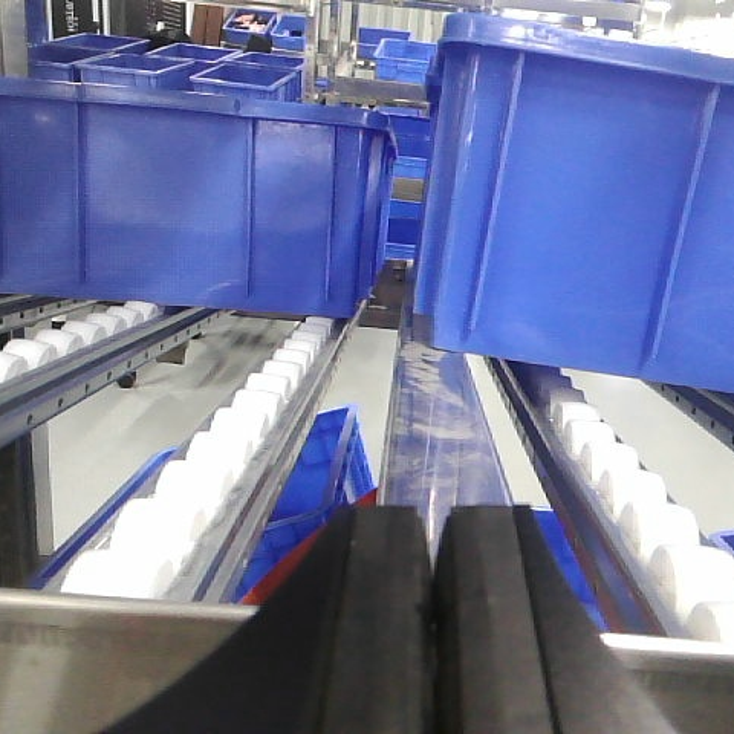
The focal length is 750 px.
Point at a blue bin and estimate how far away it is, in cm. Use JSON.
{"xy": [669, 214], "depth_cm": 41.4}
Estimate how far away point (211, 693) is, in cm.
6.6
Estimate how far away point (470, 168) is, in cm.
39.8
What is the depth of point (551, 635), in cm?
7.7
